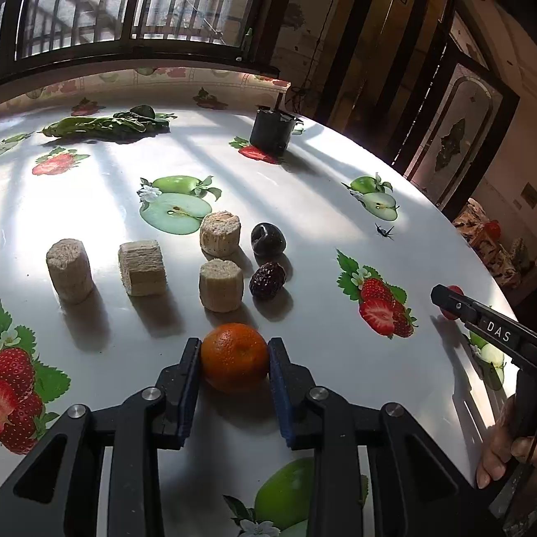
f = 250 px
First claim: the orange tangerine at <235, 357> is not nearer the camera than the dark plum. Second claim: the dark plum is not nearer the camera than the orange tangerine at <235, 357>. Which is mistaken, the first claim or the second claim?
The first claim.
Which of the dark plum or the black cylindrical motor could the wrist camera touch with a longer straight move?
The black cylindrical motor.
